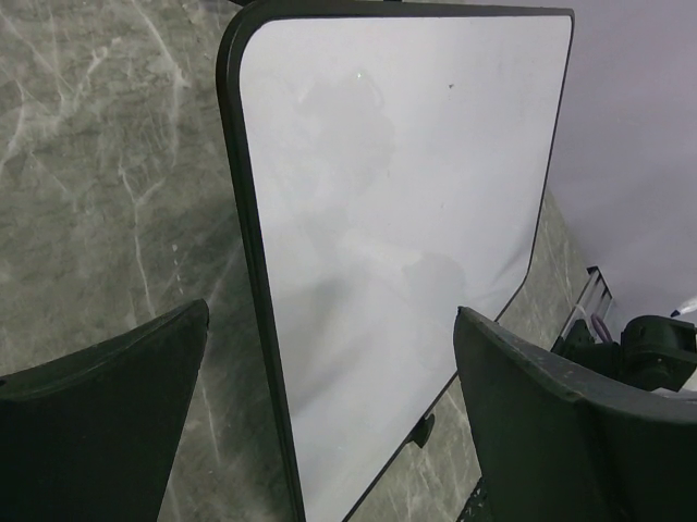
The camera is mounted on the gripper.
What depth would a depth sensor at the camera report for point (366, 44)?
1: 0.279 m 2: 0.170 m 3: 0.104 m
2

Could you estimate how far point (497, 351) is from the camera?
1: 0.214 m 2: 0.106 m 3: 0.151 m
2

Please give distance of point (237, 401) from point (101, 385).
1: 0.138 m 2: 0.208 m
2

